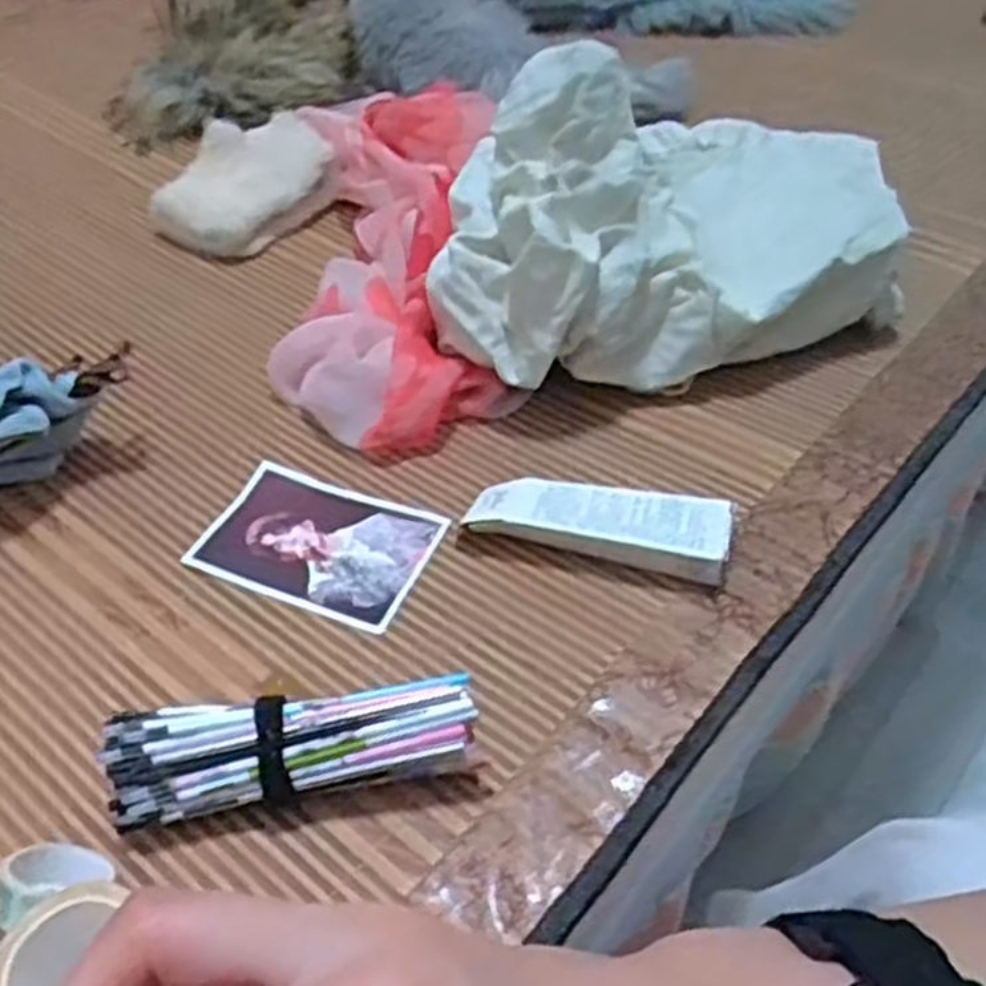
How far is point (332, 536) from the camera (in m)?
0.48
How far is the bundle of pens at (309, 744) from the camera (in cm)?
38.3
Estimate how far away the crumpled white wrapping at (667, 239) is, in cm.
58.3
